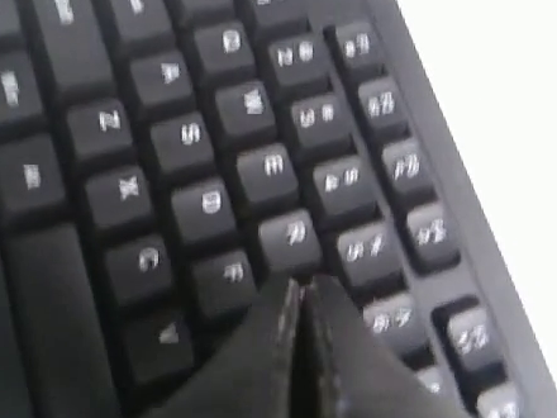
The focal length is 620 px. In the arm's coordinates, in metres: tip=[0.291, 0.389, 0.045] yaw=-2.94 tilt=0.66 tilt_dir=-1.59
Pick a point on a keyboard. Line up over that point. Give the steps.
Keyboard: at (156, 123)
Going straight down, the gripper lands at: (270, 355)
Error right in the picture ≈ -0.032 m
Error up in the picture ≈ 0.059 m
Picture right, in the arm's axes = (cos(yaw), sin(yaw)) = (cos(-2.94), sin(-2.94)) = (-0.980, -0.200)
Picture up, in the arm's axes = (-sin(yaw), cos(yaw)) = (0.200, -0.980)
Move = error right × picture right + error up × picture up = -0.032 × (-0.980, -0.200) + 0.059 × (0.200, -0.980) = (0.043, -0.051) m
New position = tip + move = (0.291, 0.389) + (0.043, -0.051) = (0.334, 0.338) m
Distance to move = √(0.043² + (-0.051)²) = 0.067 m
Lined up before moving (within 0.02 m)? 0.067 ≥ 0.02, so no
